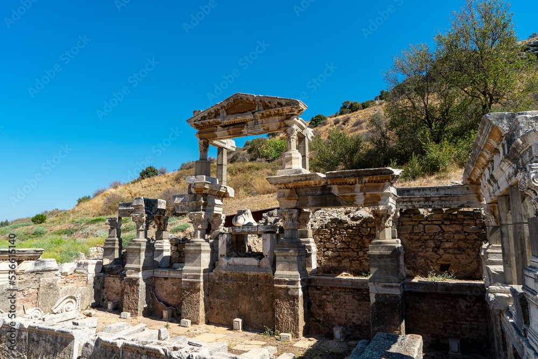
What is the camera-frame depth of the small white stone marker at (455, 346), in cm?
661.7
